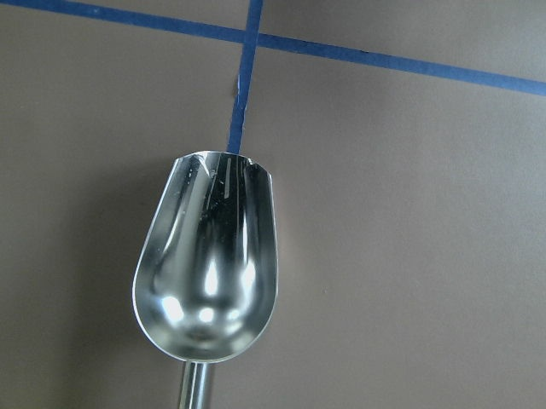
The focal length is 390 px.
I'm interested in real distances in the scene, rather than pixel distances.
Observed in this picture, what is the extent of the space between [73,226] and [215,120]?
13.7 centimetres

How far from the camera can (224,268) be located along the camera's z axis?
0.934 feet

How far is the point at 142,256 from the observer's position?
0.27 m

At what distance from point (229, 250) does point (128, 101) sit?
13.9cm

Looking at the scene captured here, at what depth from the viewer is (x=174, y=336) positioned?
271 mm

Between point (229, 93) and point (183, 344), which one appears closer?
point (183, 344)

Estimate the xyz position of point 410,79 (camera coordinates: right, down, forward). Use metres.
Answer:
(0.108, -0.098, 0.312)

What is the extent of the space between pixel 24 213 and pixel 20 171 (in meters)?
0.03

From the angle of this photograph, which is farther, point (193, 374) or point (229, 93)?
point (229, 93)

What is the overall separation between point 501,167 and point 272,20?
0.22 m

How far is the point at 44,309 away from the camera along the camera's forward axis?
12.13 inches

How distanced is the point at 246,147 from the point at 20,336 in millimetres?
231

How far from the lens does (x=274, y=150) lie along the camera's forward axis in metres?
0.31

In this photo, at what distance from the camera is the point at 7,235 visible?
11.99 inches

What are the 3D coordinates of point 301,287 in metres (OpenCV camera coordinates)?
(0.022, 0.068, 0.316)

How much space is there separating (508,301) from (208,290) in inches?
9.60

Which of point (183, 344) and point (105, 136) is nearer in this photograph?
point (183, 344)

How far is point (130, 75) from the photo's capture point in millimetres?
303

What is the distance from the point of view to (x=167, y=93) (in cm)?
30.5

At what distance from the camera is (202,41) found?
30.4cm

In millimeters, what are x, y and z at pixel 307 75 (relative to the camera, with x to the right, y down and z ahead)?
(26, -100, 308)
